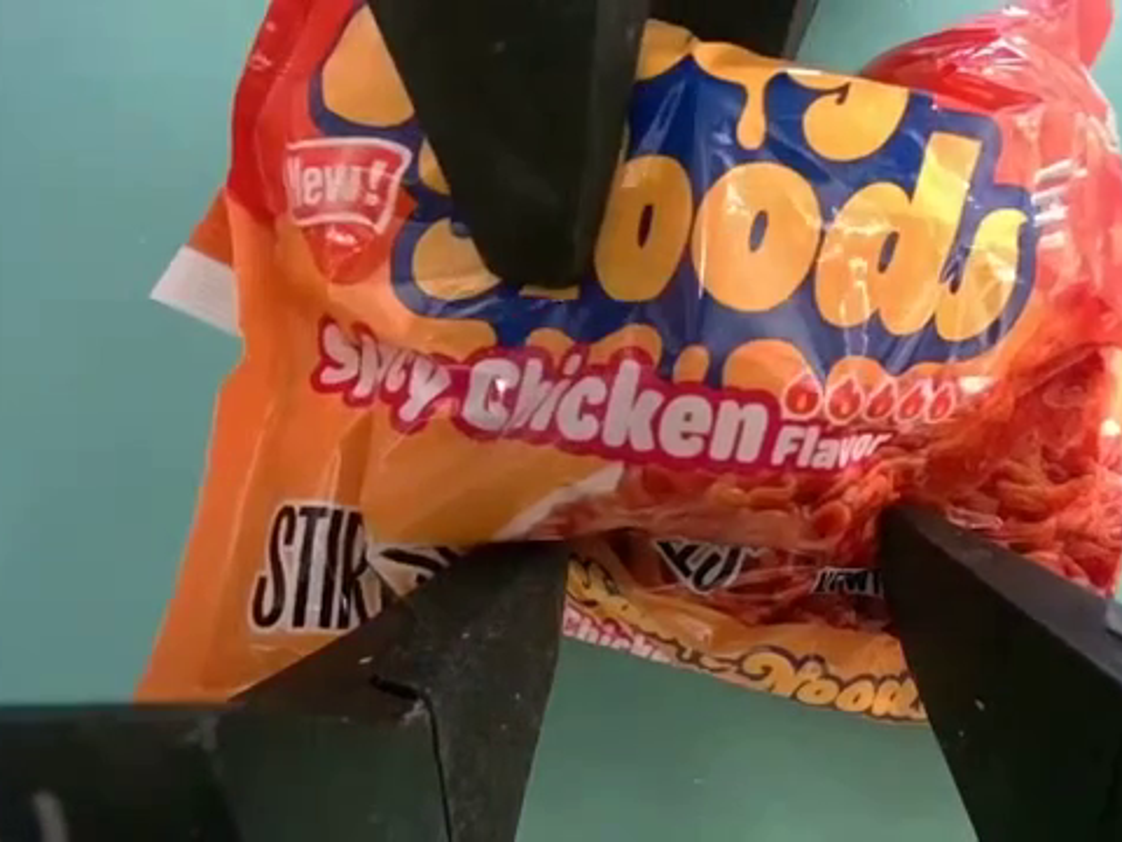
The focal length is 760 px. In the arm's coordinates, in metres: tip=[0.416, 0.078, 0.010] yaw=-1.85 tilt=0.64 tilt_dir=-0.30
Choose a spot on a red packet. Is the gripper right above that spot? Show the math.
Red packet: pixel (992, 515)
Spot straight below the gripper: (744, 551)
Gap right in the image ≈ 0.032 m
Gap up in the image ≈ 0.004 m
Image right, in the arm's axes = (cos(yaw), sin(yaw)) = (cos(-1.85), sin(-1.85)) = (-0.276, -0.961)
Image up, in the arm's axes = (-sin(yaw), cos(yaw)) = (0.961, -0.276)
Move = gap right × image right + gap up × image up = 0.032 × (-0.276, -0.961) + 0.004 × (0.961, -0.276) = (-0.005, -0.032) m
Goal = tip + move = (0.416, 0.078) + (-0.005, -0.032) = (0.411, 0.046) m
Length of the move = √((-0.005)² + (-0.032)²) = 0.032 m
Lined up (within 0.02 m)? 0.032 ≥ 0.02, so no
